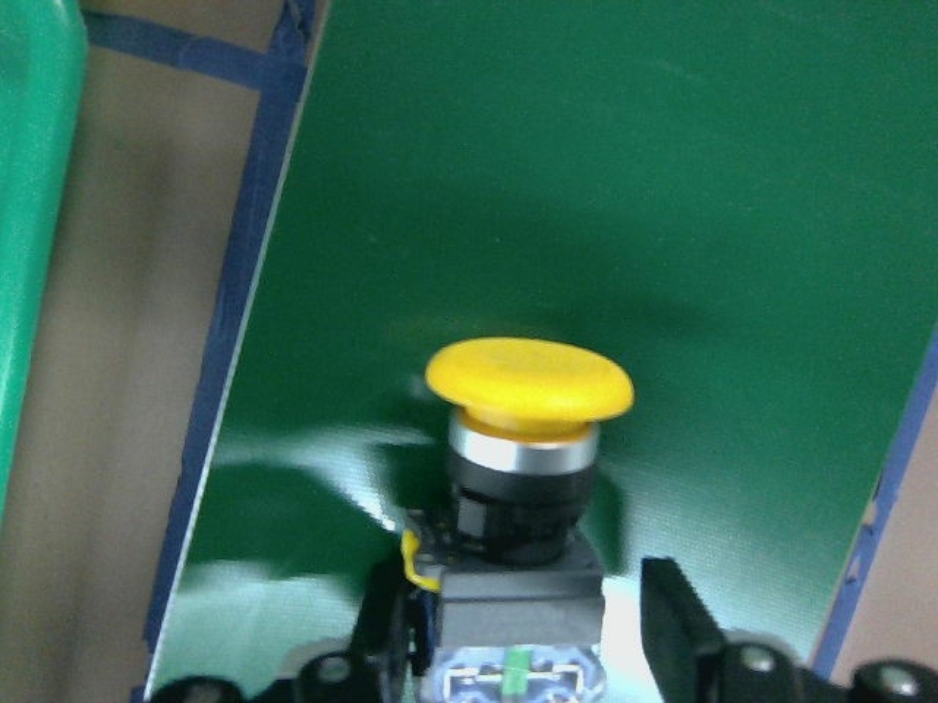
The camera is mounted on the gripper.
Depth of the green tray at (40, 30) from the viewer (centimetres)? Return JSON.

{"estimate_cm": 15.7}

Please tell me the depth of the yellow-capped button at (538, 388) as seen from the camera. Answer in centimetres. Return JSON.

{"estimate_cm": 12.1}

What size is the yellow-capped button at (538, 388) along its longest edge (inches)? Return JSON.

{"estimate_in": 1.5}

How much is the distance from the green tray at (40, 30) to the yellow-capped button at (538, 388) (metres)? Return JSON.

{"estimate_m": 0.143}

